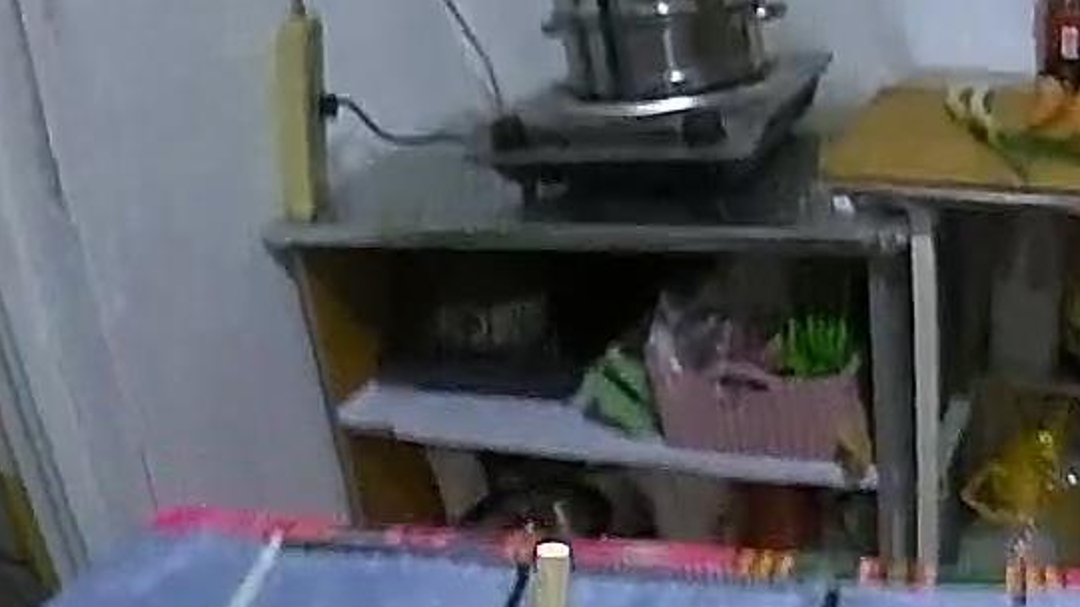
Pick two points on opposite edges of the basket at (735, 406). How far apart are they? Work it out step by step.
Real span ≈ 23.7 cm
Edges: (651, 380), (868, 426)
Span in the image = √((868 - 651)² + (426 - 380)²) = 222 px
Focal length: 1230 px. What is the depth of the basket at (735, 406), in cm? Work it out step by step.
Depth = focal length × real span / span in the image = 1230 × 23.7 / 222 = 131.3 cm
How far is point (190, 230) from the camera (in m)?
1.330
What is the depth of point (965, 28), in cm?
144.0
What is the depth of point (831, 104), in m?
1.488
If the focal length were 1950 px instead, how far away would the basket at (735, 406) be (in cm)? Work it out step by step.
Depth = focal length × real span / span in the image = 1950 × 23.7 / 222 = 208.2 cm
